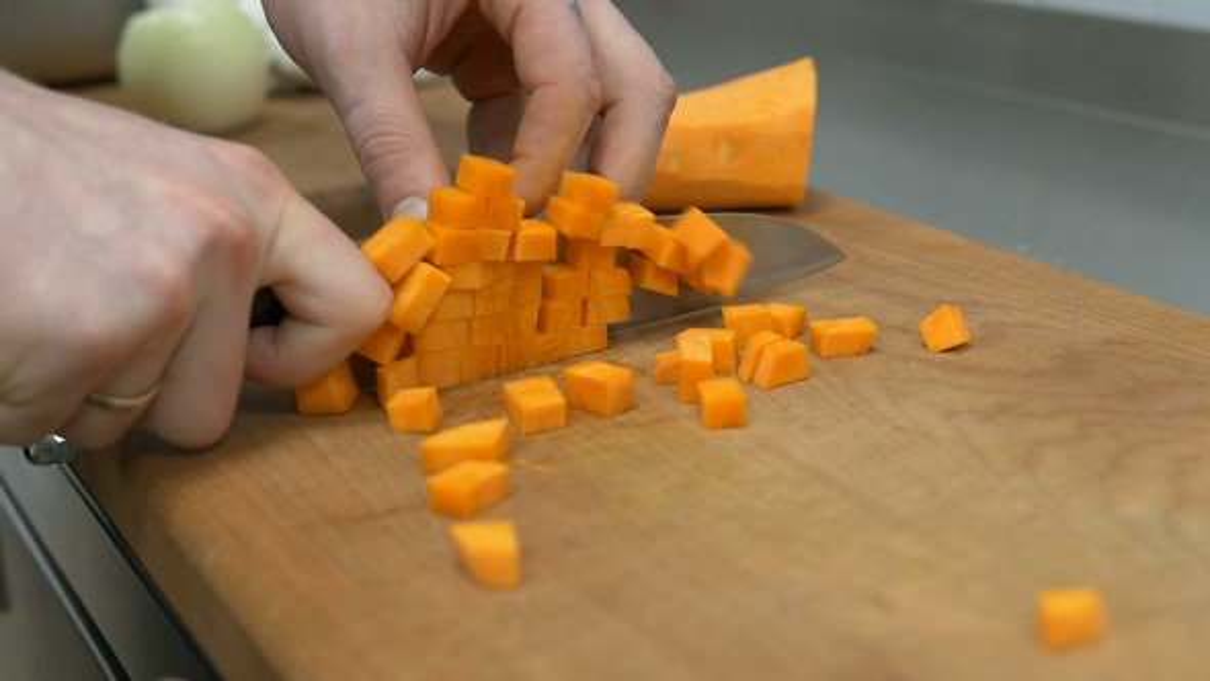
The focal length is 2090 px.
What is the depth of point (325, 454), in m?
0.63
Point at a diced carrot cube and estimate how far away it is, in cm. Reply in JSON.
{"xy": [466, 444], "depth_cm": 61.2}
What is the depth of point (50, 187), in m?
0.57
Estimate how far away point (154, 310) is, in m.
0.57
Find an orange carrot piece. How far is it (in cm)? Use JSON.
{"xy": [739, 144], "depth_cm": 82.3}
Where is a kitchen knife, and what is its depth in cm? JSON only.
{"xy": [651, 308], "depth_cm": 71.8}
